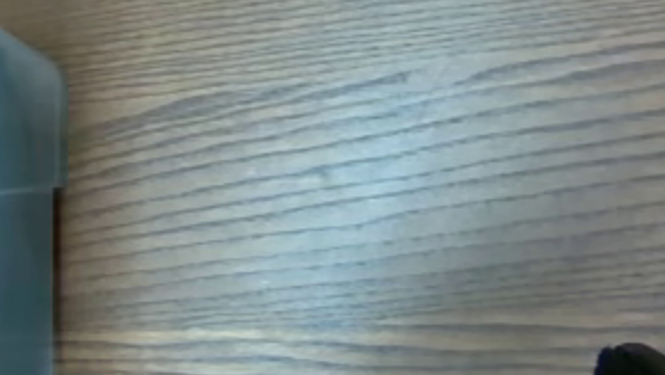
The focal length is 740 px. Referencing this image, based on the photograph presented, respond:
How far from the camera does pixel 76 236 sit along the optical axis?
0.394m

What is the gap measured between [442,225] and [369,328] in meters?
0.061

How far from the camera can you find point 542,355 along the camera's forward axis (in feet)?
1.191

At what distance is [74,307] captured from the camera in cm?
39.2

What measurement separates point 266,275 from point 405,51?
13.3 centimetres

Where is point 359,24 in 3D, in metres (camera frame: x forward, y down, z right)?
(0.379, -0.084, 0.014)

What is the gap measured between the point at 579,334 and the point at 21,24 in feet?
1.093

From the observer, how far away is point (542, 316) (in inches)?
14.31

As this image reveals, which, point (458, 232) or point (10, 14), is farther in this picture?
point (10, 14)

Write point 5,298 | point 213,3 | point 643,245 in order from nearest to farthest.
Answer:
point 5,298 < point 643,245 < point 213,3

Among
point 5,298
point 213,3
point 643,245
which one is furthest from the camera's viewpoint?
point 213,3

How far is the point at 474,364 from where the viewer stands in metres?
0.367

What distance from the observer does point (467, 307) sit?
367 mm

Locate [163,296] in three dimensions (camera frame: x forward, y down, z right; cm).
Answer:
(38.6, 5.6, -8.9)

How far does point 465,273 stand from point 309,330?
8.0cm

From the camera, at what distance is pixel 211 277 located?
15.10 inches

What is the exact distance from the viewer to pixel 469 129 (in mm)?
370

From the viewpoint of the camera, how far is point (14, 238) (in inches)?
13.57

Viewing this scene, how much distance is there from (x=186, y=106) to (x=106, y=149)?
0.167 ft

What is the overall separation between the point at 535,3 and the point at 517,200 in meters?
0.096

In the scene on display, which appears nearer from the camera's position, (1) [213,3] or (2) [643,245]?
(2) [643,245]

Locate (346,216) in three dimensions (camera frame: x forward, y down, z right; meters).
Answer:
(0.376, 0.014, 0.006)
